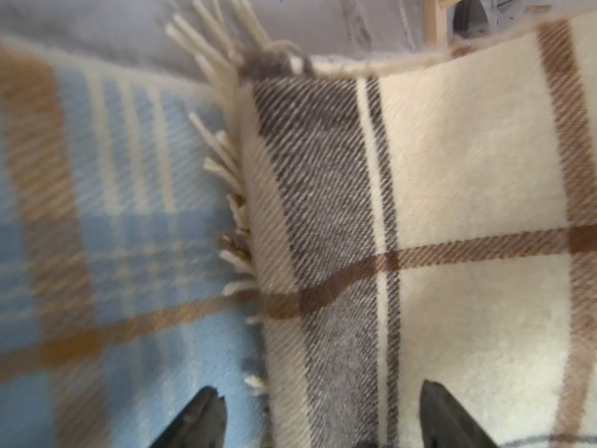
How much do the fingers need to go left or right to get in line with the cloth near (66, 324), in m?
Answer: Left 0.069 m
